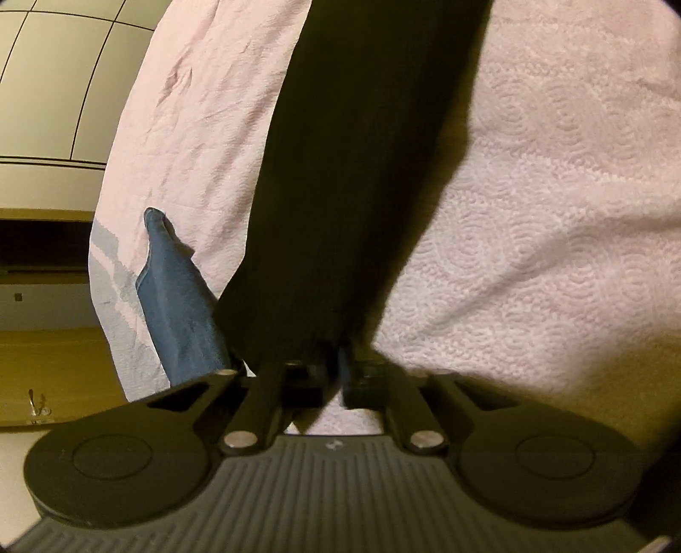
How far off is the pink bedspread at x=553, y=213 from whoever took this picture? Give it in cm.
10.7 cm
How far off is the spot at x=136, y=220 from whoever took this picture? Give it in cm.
44.9 cm
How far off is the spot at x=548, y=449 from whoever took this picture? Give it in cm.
4.9 cm
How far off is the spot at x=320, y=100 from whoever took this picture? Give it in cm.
17.9 cm
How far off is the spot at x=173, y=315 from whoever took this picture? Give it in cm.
31.6 cm
